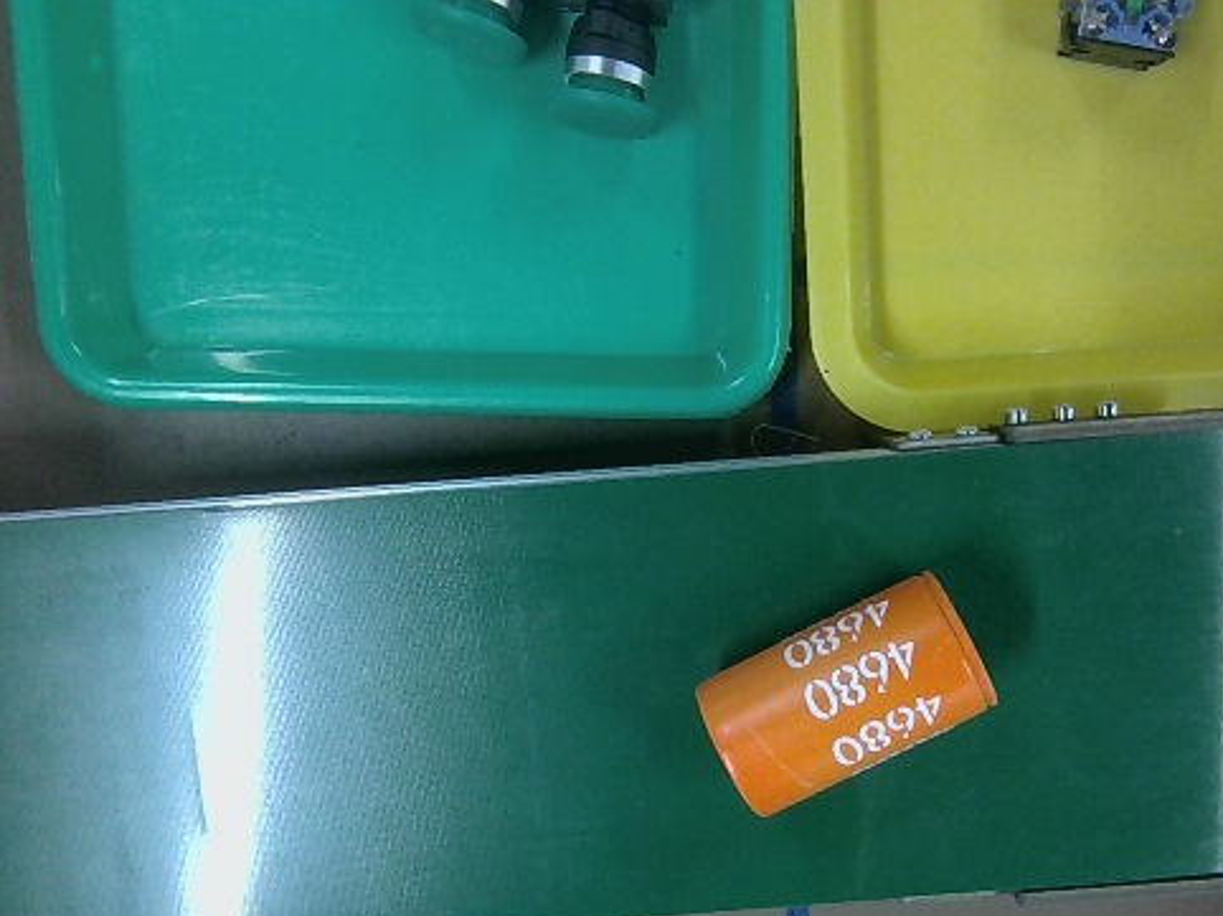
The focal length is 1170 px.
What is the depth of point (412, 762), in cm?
38.5
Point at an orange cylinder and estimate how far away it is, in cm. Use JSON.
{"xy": [858, 688], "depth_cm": 35.0}
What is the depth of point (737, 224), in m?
0.406
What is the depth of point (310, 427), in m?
0.429
